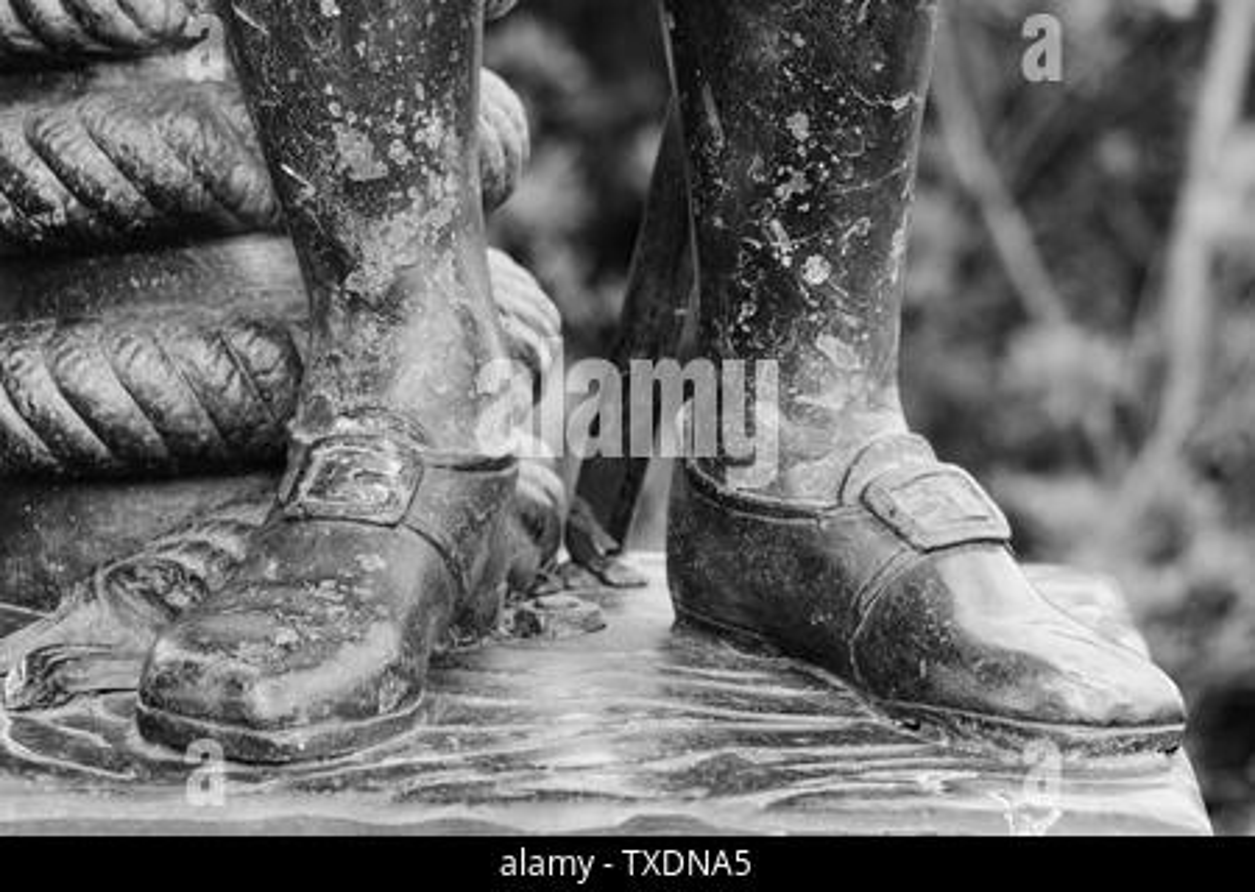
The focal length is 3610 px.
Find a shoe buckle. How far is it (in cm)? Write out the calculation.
Position in the image: (352, 480)
Endpoints: (280, 489), (422, 475)
Size in the image = sqrt((422 - 280)**2 + (489 - 475)**2) = 143 px
Real size ~ 8.1 cm
Depth = focal length * real size / size in the image = 3610 * 8.1 / 143 = 204.5 cm
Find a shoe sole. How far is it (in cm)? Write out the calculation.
Position in the image: (971, 723)
Endpoints: (681, 623), (1172, 751)
Size in the image = sqrt((1172 - 681)**2 + (751 - 623)**2) = 507 px
Real size ~ 27.7 cm
Depth = focal length * real size / size in the image = 3610 * 27.7 / 507 = 197.2 cm
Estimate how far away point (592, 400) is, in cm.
241.2
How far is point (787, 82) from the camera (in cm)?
206.5
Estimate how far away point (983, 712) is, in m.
1.974
